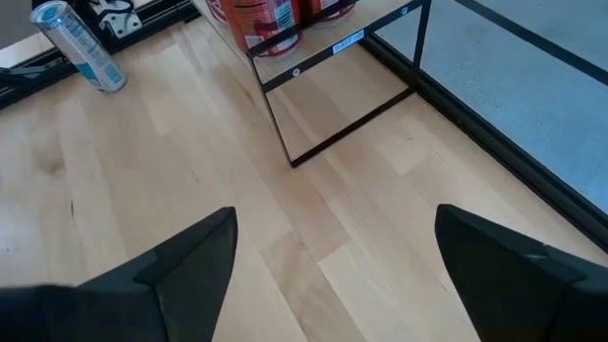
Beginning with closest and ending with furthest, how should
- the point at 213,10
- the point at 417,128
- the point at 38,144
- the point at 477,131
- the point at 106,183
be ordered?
the point at 213,10, the point at 477,131, the point at 417,128, the point at 106,183, the point at 38,144

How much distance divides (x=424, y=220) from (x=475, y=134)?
0.129 metres

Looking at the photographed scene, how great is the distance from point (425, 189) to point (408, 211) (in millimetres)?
34

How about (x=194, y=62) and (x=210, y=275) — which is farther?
(x=194, y=62)

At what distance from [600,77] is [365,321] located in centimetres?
173.5

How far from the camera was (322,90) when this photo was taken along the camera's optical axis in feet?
1.549

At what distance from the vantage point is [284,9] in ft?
0.860

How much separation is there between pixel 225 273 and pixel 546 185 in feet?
1.219

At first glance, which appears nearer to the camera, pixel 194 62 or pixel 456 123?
pixel 456 123

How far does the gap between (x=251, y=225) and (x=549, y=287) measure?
1.116 feet

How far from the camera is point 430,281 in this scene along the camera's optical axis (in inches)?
12.66

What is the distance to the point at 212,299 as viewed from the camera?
0.279ft

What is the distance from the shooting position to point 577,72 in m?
1.429

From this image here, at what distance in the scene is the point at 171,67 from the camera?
0.554 meters

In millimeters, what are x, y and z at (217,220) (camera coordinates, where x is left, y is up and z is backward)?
(25, -14, -92)

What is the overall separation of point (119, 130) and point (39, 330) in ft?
1.741

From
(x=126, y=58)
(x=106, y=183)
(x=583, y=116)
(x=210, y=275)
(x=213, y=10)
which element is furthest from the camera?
(x=583, y=116)

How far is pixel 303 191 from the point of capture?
1.293 ft

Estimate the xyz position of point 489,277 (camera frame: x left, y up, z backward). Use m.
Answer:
(-0.047, -0.027, -0.080)

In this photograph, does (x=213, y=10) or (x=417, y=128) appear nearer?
(x=213, y=10)

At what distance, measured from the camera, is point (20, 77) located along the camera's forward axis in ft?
1.820

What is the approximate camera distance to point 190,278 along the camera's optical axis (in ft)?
0.236

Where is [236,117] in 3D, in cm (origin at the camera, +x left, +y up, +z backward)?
(9.8, 7.9, -47.2)
